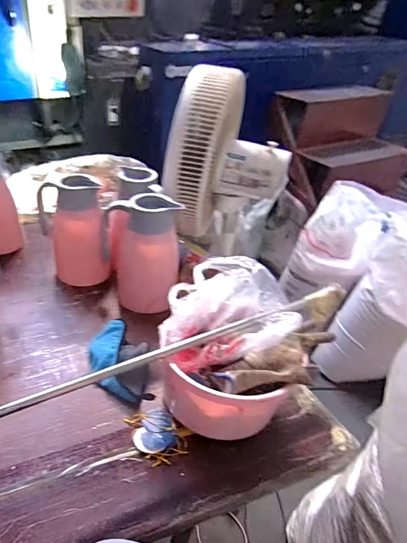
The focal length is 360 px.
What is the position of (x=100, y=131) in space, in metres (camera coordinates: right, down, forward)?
(-0.628, -0.766, 2.316)

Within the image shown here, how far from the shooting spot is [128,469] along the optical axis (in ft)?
1.639

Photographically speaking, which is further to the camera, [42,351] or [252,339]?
[42,351]

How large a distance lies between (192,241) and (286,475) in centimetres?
60.0

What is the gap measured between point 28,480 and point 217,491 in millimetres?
290

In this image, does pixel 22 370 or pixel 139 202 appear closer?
pixel 22 370

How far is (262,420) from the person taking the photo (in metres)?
0.554

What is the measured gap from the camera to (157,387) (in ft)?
2.152

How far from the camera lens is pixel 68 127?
2231 millimetres

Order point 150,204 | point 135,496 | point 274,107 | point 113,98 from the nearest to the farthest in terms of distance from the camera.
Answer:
point 135,496
point 150,204
point 113,98
point 274,107

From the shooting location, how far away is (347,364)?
1.752 metres

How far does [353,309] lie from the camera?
1.745 metres

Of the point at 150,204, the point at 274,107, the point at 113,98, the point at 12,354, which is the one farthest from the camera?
the point at 274,107

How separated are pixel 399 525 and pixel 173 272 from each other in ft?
1.958

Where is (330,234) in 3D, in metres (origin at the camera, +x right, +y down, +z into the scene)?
(0.544, -0.120, 1.902)

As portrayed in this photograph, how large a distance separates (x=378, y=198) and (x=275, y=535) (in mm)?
1535

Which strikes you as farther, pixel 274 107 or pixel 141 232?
pixel 274 107

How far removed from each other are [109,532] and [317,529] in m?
0.601

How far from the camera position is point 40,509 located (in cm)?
41.9

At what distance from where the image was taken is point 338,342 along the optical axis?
178.3 centimetres

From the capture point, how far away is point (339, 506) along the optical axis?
29.35 inches

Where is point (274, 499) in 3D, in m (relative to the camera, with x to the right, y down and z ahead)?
(0.248, 0.786, 1.169)

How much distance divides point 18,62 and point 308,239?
154.6 centimetres
